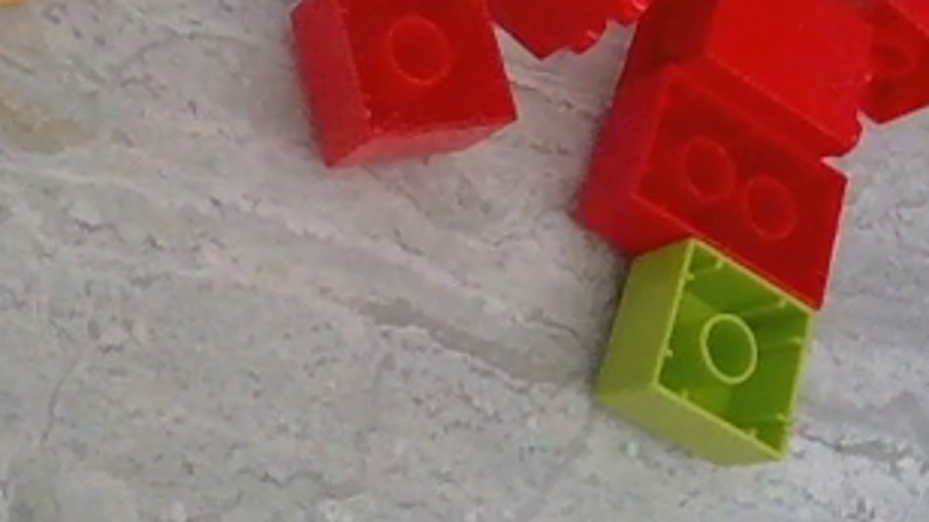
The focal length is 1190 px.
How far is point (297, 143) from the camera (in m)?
0.223
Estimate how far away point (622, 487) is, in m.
0.229
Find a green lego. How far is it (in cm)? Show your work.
Position in the image: (704, 348)
Edges: (616, 325), (802, 379)
Size in pixels = √((802 − 616)² + (379 − 325)²) = 194 px
Physical size ≈ 3.6 cm
Distance = focal length × physical size / size in pixels = 1190 × 3.6 / 194 = 22.1 cm
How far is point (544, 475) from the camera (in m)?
0.223
